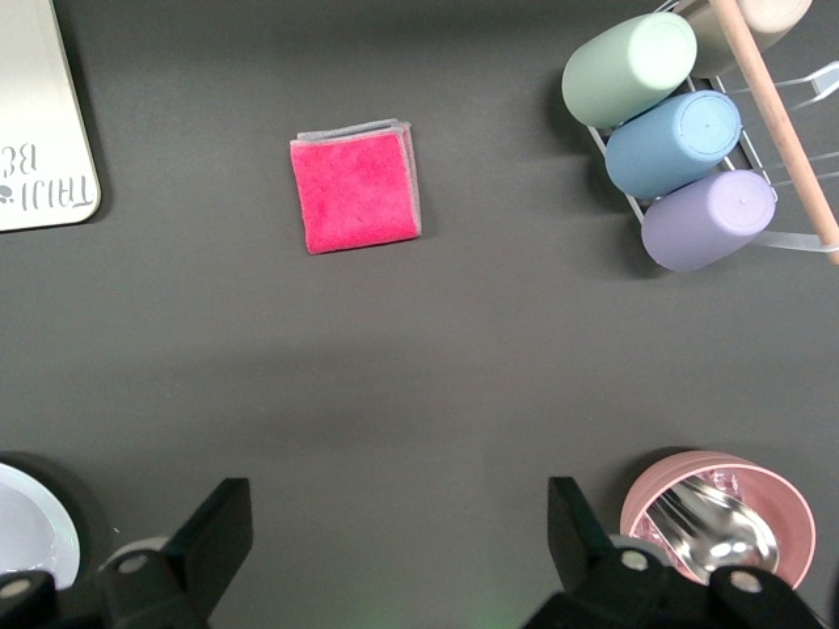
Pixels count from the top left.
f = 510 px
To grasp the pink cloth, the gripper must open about 120 mm.
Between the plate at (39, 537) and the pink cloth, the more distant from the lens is the plate.
